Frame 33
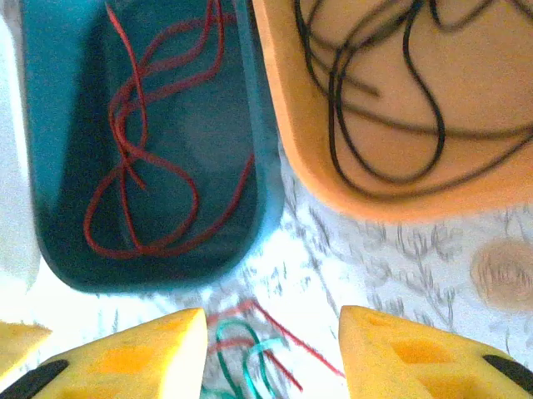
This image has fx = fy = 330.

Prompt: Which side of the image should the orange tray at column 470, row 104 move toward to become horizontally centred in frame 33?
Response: Left.

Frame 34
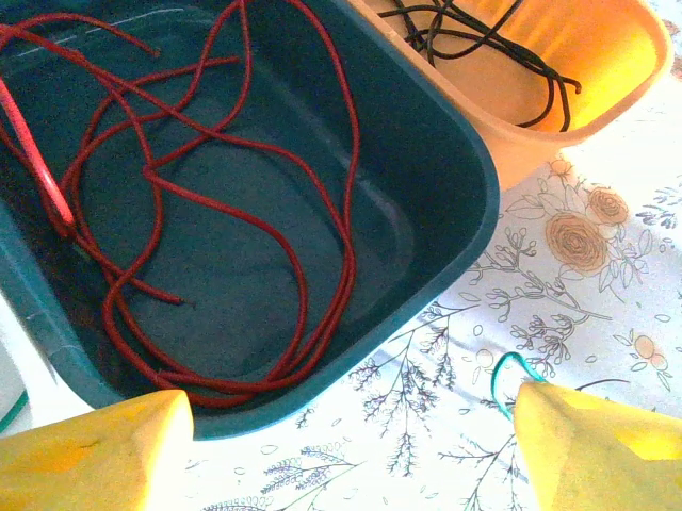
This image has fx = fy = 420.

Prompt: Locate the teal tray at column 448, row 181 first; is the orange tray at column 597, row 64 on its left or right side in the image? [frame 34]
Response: Right.

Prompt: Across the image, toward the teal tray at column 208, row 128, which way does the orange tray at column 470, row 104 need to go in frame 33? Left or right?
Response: Left.

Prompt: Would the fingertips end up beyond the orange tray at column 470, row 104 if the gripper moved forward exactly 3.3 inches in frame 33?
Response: No.

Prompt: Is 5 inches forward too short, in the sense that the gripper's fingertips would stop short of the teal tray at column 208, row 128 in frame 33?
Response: Yes.

